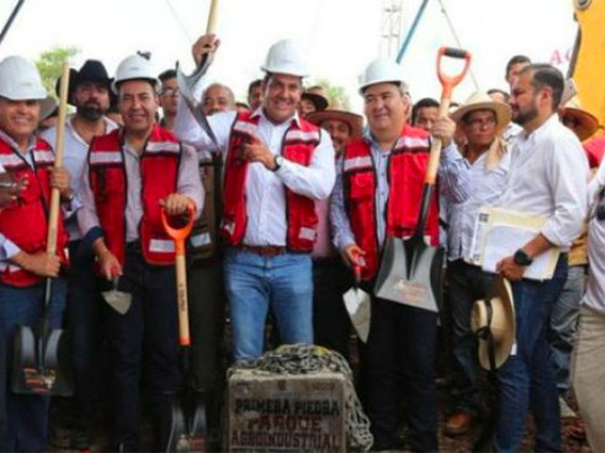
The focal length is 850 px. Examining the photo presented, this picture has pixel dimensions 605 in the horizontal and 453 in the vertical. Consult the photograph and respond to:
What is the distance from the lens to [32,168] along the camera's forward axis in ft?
14.1

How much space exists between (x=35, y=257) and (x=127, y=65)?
1242mm

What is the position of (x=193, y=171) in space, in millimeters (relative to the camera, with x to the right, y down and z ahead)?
(-604, -308, 4681)

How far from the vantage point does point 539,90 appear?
4.28m

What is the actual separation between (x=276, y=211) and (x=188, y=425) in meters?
1.23

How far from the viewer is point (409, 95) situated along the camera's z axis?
5202 millimetres

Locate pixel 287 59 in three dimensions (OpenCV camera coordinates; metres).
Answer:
(-0.08, -0.92, 4.64)

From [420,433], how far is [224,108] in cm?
288

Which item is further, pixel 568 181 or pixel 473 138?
pixel 473 138

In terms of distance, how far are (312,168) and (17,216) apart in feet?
5.08

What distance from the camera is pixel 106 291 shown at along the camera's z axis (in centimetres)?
451

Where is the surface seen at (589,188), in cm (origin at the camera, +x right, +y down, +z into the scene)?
(140, -19, 417)

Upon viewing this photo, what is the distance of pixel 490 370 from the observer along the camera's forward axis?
4463 mm

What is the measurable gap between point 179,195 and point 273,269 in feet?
2.12

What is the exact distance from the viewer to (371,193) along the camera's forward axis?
476 centimetres

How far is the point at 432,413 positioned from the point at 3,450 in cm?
229

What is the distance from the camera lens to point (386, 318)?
468cm

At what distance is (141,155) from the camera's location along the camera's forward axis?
4.61 meters

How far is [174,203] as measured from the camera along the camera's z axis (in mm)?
4366

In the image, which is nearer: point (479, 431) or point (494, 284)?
point (494, 284)
